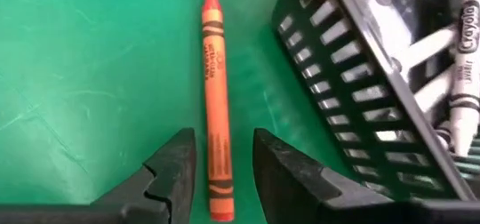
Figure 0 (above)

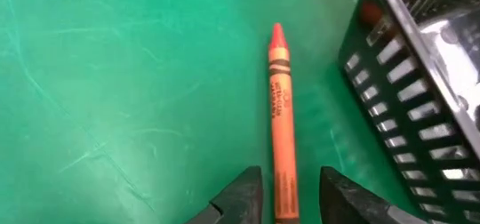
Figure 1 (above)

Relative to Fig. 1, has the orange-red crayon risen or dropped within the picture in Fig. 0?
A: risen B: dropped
A: risen

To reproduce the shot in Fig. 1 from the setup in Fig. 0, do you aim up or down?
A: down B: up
B: up

